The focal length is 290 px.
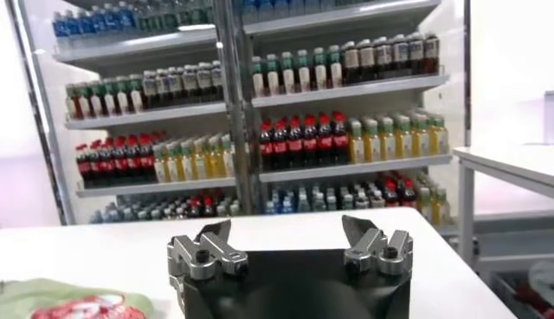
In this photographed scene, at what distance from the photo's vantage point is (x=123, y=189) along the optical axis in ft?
4.726

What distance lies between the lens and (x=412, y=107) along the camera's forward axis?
157.6cm

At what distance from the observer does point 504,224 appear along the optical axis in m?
1.838

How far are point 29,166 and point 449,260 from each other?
2.772 m

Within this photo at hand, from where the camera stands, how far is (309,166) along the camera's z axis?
136.4 centimetres

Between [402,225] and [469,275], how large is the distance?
0.161 metres

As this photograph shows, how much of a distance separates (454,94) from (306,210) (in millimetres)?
928

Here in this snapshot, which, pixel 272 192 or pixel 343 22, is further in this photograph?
pixel 272 192

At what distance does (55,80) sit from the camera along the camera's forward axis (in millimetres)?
2020

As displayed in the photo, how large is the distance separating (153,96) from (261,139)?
58.6 cm

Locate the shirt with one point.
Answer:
(52, 302)

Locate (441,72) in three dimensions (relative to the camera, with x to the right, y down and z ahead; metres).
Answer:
(0.721, -0.404, 1.276)

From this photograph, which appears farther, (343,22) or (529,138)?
(529,138)

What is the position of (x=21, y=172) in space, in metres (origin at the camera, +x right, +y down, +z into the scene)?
(-1.981, 0.070, 2.178)

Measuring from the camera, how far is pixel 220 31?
1.203 meters

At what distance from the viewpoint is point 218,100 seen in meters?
1.389

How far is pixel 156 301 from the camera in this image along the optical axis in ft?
1.279
